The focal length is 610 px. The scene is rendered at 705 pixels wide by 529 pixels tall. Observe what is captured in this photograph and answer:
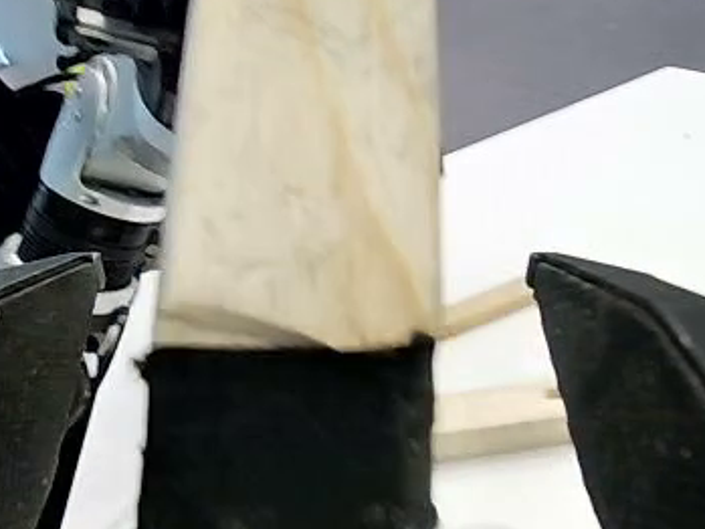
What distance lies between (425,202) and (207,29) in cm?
5.3

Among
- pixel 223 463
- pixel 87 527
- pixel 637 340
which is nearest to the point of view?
pixel 637 340

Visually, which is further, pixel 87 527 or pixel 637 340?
pixel 87 527

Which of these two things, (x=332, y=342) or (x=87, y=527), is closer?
(x=332, y=342)

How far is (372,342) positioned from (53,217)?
216 millimetres

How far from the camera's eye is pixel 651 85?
27.96 inches

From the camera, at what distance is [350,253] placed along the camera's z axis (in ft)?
0.359

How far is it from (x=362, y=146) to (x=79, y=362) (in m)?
0.061

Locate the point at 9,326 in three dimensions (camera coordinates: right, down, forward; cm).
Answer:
(-4.1, 0.7, 7.2)

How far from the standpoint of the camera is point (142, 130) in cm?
23.2

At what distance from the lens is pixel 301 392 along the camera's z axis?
104 mm

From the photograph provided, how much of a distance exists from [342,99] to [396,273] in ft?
0.114

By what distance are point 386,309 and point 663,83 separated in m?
0.719

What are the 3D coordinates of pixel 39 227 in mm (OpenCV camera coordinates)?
(-144, -17, 275)

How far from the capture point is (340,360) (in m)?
0.106

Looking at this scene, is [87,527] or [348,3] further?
[87,527]

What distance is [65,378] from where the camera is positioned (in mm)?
87

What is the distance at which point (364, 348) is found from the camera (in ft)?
0.351

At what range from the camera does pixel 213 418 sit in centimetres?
10.1

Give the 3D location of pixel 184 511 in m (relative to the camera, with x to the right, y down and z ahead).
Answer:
(-0.027, 0.039, 0.099)

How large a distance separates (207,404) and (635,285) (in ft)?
0.217

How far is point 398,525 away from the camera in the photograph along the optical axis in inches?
4.15

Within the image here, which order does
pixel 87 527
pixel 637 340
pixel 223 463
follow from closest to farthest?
pixel 637 340 → pixel 223 463 → pixel 87 527
